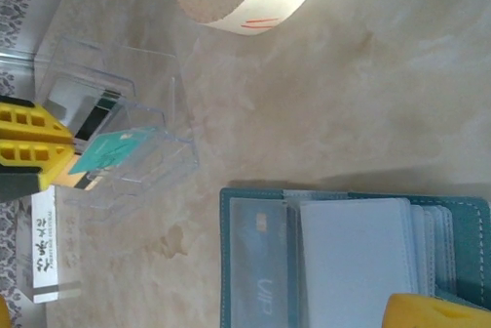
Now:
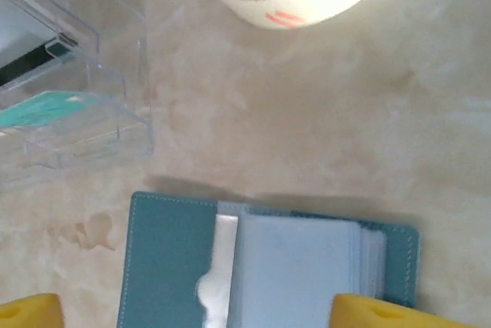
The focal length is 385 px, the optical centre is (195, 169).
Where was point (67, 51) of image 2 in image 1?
[114, 102]
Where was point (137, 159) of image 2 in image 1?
[190, 174]
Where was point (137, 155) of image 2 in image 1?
[190, 170]
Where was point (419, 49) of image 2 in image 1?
[371, 10]
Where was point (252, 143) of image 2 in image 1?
[263, 136]
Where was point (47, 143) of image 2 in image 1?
[133, 177]
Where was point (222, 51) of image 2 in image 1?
[230, 65]
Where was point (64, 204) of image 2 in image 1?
[151, 224]
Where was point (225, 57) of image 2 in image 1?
[232, 69]
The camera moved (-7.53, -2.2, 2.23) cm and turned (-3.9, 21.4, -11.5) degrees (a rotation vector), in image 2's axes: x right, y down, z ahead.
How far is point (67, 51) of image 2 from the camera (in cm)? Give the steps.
In image 1: (114, 102)
Lens distortion: small
Without the rotation = (114, 102) rotated by (3.9, -21.4, 11.5) degrees = (-38, 27)
Shift in x = -38 - 67 = -105 px
Pixels from centre = -38 - 195 = -233 px
Depth = (focal length · move right - pixels from centre · move ahead) / shift = (385 · (-7.53) - (-233) · 2.23) / (-105) = (-2899.05 - (-519.59)) / (-105) = -2379.46 / (-105) = 22.7 cm
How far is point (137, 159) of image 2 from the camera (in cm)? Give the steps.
In image 1: (190, 174)
Lens distortion: small
Without the rotation = (190, 174) rotated by (3.9, -21.4, 11.5) degrees = (41, 130)
Shift in x = 41 - 137 = -96 px
Pixels from centre = 41 - 195 = -154 px
Depth = (focal length · move right - pixels from centre · move ahead) / shift = (385 · (-7.53) - (-154) · 2.23) / (-96) = (-2899.05 - (-343.42)) / (-96) = -2555.63 / (-96) = 26.6 cm
